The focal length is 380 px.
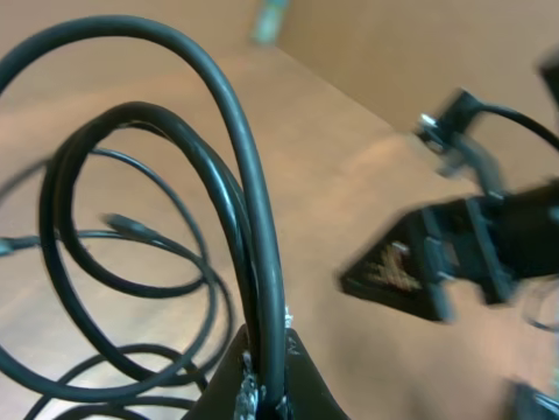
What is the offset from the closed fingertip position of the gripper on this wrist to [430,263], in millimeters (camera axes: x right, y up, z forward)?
(86, 4, 117)

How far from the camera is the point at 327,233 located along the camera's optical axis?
1.829 ft

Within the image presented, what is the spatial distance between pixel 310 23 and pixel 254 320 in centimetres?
89.9

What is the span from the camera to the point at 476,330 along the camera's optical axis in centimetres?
52.9

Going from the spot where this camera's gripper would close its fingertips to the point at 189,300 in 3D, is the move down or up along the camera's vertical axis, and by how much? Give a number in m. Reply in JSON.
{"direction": "down", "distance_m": 0.066}

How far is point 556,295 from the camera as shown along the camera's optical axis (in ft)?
2.10

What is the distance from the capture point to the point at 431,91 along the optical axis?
76.8 centimetres

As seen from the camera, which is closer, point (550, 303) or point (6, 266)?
point (6, 266)

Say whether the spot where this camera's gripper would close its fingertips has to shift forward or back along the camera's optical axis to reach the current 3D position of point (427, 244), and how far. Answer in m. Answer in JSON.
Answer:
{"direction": "forward", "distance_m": 0.120}

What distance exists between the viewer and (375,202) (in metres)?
0.65

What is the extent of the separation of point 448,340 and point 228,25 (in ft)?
2.30

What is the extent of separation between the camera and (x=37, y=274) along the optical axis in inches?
15.08

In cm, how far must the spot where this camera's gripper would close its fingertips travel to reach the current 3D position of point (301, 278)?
39.9

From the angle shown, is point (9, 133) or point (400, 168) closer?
point (9, 133)

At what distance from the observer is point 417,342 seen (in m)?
0.48

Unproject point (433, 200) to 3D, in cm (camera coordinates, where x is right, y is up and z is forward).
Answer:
(28.8, 1.9, 70.9)

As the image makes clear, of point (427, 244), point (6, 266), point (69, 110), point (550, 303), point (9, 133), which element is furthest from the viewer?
point (550, 303)

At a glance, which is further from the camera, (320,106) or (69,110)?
(320,106)

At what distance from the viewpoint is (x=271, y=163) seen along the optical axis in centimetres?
62.2

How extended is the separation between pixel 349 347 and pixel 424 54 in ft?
1.94

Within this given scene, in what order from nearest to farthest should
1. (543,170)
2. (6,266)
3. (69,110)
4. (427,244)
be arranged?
(427,244) → (6,266) → (69,110) → (543,170)

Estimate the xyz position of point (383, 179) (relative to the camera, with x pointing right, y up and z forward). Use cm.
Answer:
(19.2, 5.7, 69.9)

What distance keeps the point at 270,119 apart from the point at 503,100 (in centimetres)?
43.4

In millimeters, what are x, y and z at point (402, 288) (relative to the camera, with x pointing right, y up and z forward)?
(75, -48, 232)

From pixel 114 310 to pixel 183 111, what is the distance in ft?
1.21

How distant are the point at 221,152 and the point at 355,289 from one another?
398mm

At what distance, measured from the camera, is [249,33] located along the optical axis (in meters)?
0.86
